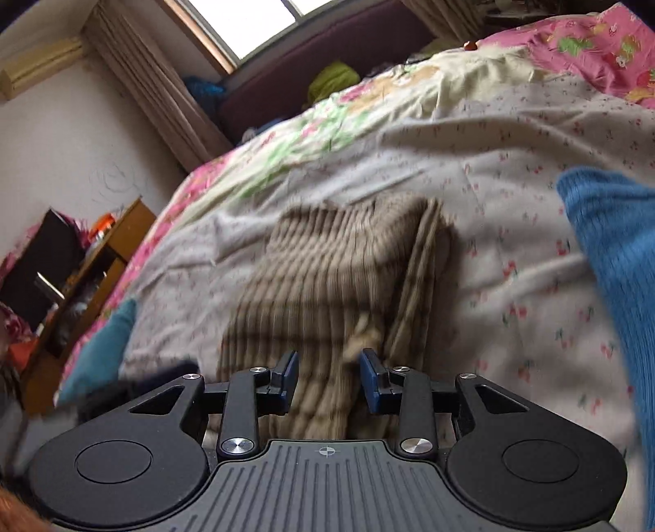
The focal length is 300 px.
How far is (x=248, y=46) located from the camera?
178.7 centimetres

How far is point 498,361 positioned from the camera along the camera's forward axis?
164 mm

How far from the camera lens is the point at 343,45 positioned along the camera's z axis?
148.6 centimetres

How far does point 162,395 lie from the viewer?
0.236 feet

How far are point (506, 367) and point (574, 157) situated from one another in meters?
0.227

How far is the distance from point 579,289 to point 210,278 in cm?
49.5

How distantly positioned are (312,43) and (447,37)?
0.858m

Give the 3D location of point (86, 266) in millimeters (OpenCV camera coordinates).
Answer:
(-1163, -81, 1134)

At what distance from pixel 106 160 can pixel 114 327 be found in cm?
195.3

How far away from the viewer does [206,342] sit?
0.362m

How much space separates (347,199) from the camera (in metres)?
0.382

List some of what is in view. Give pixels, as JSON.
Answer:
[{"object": "blue knit garment", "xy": [614, 266]}]

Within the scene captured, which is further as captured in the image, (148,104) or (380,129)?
(148,104)

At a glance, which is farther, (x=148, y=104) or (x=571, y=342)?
(x=148, y=104)

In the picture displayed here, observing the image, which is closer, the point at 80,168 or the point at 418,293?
the point at 418,293

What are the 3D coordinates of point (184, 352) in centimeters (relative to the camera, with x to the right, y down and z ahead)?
(-19.8, 9.6, 38.0)

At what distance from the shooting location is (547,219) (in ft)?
0.619

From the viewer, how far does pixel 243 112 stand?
1951 millimetres
